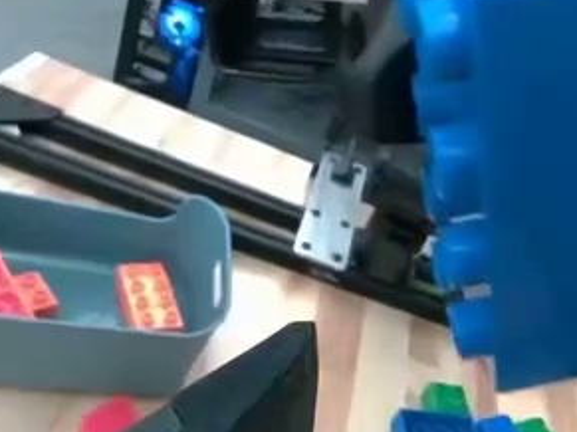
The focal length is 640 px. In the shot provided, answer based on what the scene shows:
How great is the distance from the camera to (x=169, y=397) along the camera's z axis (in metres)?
0.443

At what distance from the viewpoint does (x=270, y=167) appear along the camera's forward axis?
0.703 metres

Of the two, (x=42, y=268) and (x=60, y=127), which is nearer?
(x=42, y=268)

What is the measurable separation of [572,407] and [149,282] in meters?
0.386

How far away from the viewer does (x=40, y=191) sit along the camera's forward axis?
0.573 meters

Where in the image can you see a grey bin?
[20, 308]

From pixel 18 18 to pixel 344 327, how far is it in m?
2.380

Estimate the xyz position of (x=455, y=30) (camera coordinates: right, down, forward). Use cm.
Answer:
(1.9, -2.1, 7.3)

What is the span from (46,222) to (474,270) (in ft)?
1.528

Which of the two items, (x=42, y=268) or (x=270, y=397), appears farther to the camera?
(x=42, y=268)

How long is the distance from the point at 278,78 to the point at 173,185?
44.9 centimetres

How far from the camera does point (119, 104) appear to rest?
0.707 metres

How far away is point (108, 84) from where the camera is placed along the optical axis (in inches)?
28.72

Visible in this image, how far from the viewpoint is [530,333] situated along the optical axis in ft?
0.316

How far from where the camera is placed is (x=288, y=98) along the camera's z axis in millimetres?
2216

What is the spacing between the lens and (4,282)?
44.4 cm

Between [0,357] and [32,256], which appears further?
[32,256]

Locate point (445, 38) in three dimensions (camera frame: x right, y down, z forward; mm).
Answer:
(18, -21, 73)
